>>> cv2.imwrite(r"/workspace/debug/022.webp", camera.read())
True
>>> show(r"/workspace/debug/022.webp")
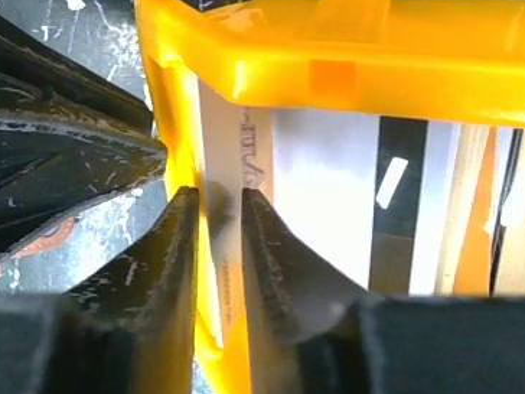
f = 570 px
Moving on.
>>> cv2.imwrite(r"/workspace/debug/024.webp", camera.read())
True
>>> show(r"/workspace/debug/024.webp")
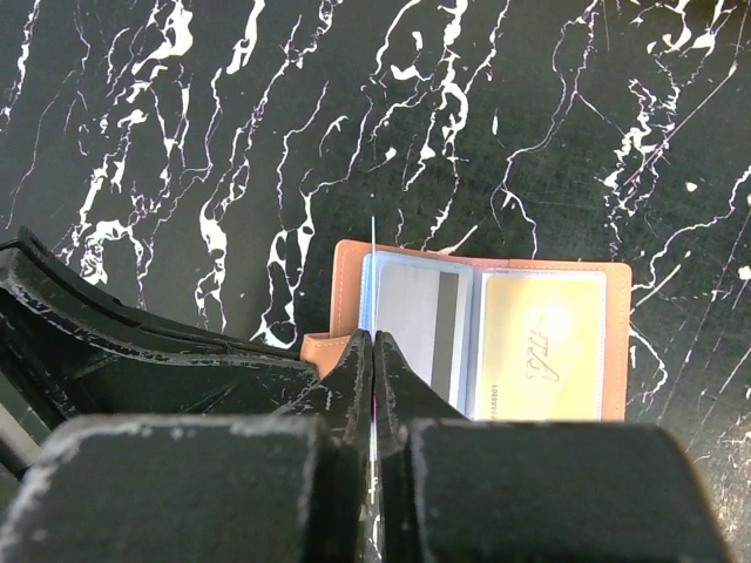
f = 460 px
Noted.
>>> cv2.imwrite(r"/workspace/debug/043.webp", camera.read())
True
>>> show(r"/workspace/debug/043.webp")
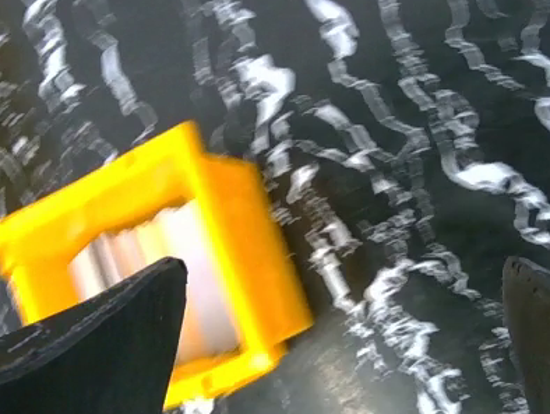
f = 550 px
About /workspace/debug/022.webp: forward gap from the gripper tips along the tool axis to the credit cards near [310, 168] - 14 millimeters
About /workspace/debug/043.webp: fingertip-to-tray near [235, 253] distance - 109 millimeters
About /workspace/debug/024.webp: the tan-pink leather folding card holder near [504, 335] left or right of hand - right
